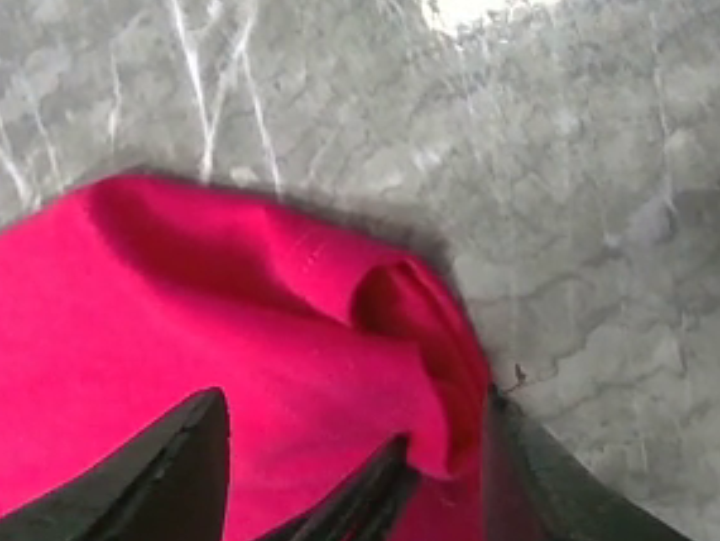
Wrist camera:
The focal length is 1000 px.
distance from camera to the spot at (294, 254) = 0.224 metres
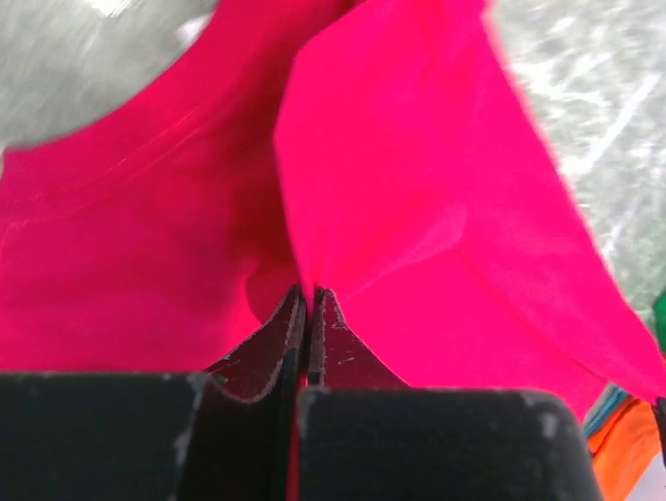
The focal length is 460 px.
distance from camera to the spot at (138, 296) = 0.208 metres
